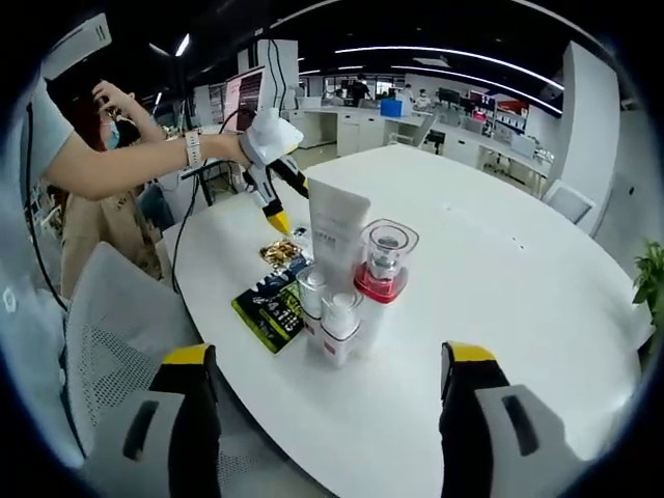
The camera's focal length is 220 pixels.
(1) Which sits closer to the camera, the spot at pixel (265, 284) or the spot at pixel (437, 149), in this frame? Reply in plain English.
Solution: That's the spot at pixel (265, 284).
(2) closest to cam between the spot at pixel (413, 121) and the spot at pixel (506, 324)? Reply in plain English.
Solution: It looks like the spot at pixel (506, 324) is nearer.
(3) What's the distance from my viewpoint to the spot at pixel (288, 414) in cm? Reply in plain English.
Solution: Somewhere near 18.3 cm.
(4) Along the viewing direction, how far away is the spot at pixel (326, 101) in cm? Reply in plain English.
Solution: 333.9 cm from the camera.
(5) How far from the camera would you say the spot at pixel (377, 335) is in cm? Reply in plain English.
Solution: About 19.6 cm.
